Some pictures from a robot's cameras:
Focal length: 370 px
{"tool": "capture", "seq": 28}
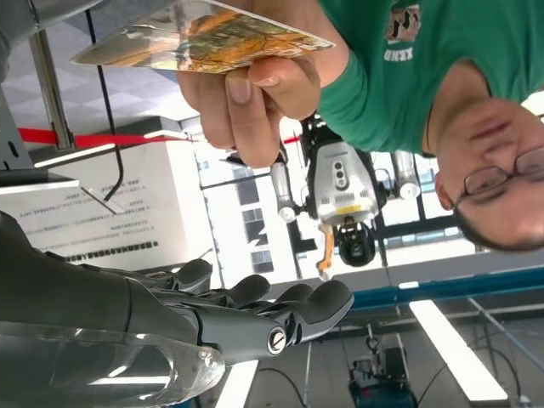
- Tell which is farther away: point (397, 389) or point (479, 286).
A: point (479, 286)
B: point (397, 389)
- A
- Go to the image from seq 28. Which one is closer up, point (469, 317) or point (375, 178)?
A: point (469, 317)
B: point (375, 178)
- B
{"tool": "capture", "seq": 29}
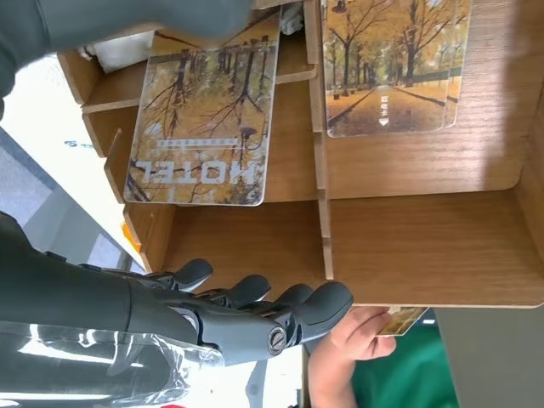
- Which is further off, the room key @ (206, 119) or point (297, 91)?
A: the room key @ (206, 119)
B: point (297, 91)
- B
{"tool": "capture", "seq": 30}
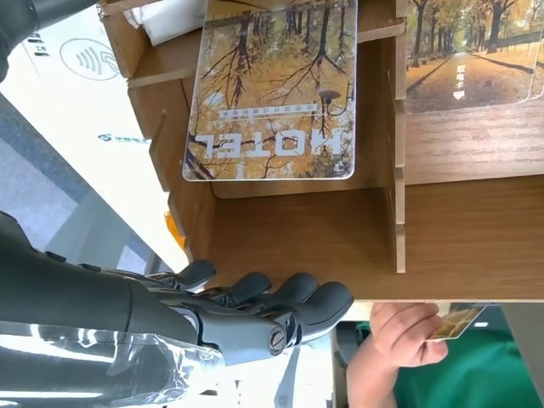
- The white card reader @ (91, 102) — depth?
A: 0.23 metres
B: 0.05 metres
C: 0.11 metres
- A
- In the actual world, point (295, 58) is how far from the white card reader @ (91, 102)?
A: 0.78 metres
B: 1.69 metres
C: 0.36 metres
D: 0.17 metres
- D
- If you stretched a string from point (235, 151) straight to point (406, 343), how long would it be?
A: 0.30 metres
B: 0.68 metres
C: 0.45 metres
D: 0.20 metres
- C
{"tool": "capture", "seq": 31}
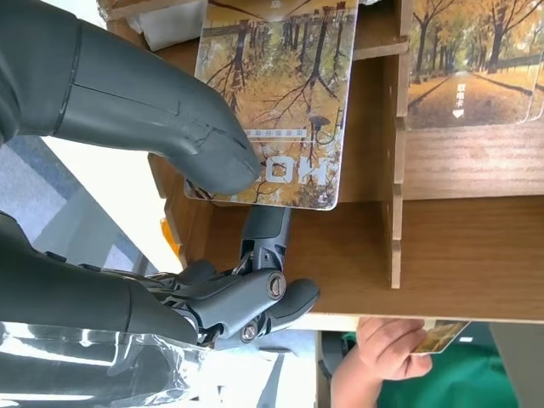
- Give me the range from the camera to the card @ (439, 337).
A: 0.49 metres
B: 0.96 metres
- A
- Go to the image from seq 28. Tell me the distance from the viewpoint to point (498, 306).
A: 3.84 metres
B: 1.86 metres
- A
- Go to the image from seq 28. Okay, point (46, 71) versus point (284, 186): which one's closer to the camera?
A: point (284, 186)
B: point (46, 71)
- B
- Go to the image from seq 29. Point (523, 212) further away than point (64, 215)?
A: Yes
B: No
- B
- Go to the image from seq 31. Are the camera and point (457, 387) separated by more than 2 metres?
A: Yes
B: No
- B
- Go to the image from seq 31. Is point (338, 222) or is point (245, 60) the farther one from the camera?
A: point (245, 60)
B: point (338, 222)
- B
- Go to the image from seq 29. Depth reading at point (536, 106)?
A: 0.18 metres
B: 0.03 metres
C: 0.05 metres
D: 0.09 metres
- A
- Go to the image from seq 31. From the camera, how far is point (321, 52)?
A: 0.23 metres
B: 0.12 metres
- B
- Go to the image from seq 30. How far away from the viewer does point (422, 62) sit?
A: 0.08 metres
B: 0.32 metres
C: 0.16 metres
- C
